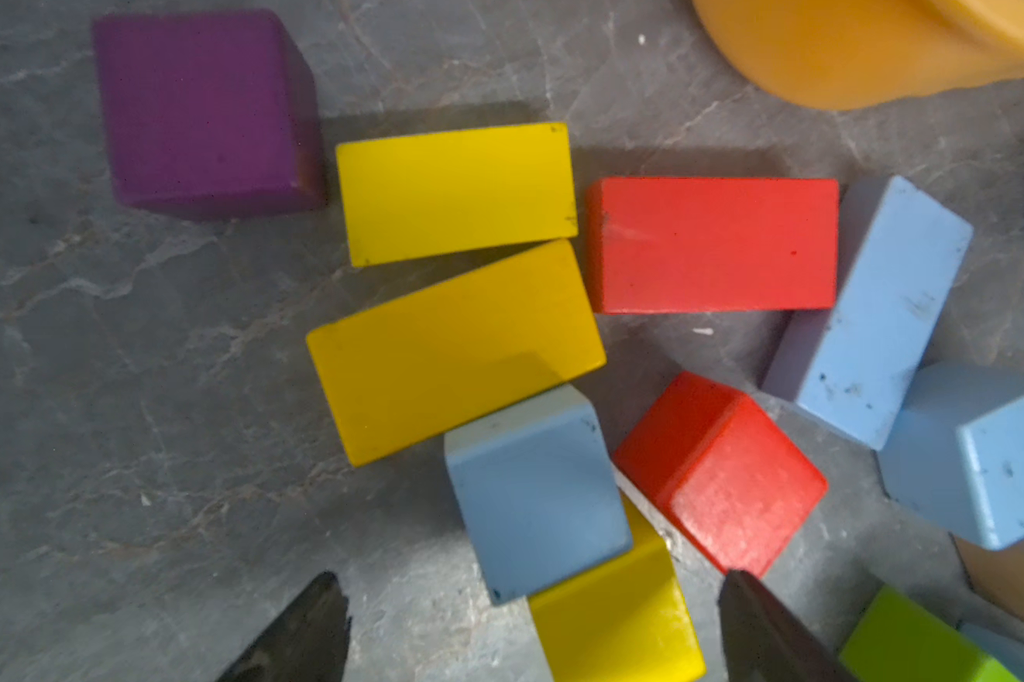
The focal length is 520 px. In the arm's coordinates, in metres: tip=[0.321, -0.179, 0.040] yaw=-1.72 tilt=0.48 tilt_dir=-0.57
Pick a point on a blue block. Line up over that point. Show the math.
Blue block: pixel (528, 458)
Going straight down, the gripper lands at: (527, 565)
Gap right in the image ≈ 0.001 m
Gap up in the image ≈ 0.019 m
Image right, in the arm's axes = (cos(yaw), sin(yaw)) = (cos(-1.72), sin(-1.72)) = (-0.149, -0.989)
Image up, in the arm's axes = (-sin(yaw), cos(yaw)) = (0.989, -0.149)
Move = gap right × image right + gap up × image up = 0.001 × (-0.149, -0.989) + 0.019 × (0.989, -0.149) = (0.019, -0.004) m
New position = tip + move = (0.321, -0.179) + (0.019, -0.004) = (0.340, -0.183) m
Length of the move = √(0.019² + (-0.004)²) = 0.019 m
Lined up to begin with (within 0.02 m)? 0.019 < 0.02, so yes
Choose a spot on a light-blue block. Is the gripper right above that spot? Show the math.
Light-blue block: pixel (848, 354)
Going straight down, the gripper lands at: (527, 565)
Gap right in the image ≈ 0.084 m
Gap up in the image ≈ 0.033 m
Image right, in the arm's axes = (cos(yaw), sin(yaw)) = (cos(-1.72), sin(-1.72)) = (-0.149, -0.989)
Image up, in the arm's axes = (-sin(yaw), cos(yaw)) = (0.989, -0.149)
Move = gap right × image right + gap up × image up = 0.084 × (-0.149, -0.989) + 0.033 × (0.989, -0.149) = (0.020, -0.088) m
New position = tip + move = (0.321, -0.179) + (0.020, -0.088) = (0.341, -0.267) m
Length of the move = √(0.020² + (-0.088)²) = 0.090 m
Lined up (within 0.02 m)? 0.090 ≥ 0.02, so no
